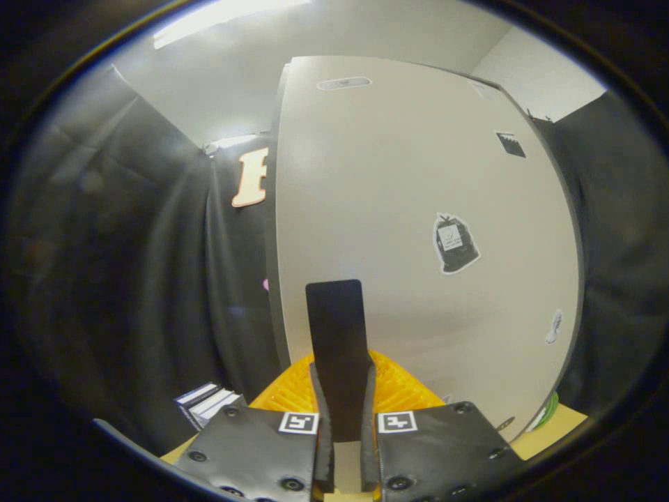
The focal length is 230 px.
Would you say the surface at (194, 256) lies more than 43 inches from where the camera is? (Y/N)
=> N
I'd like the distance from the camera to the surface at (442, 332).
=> It's about 5.7 inches away.
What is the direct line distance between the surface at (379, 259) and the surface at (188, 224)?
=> Approximately 33.2 inches.
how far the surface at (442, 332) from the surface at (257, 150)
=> They're about 42.5 inches apart.
